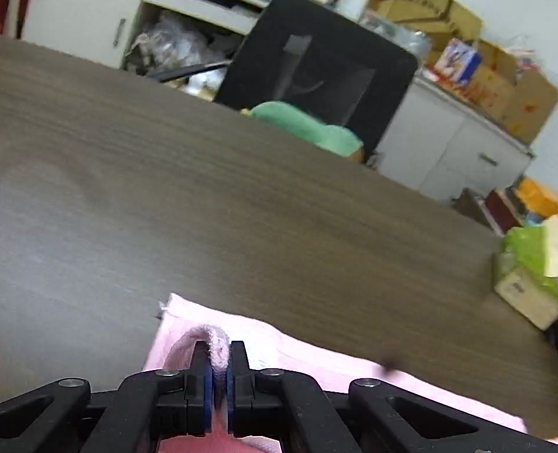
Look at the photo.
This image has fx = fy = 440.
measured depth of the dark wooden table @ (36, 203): 10.9 inches
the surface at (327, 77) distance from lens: 42.8 inches
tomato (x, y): not in view
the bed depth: not visible
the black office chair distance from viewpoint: 42.8 inches
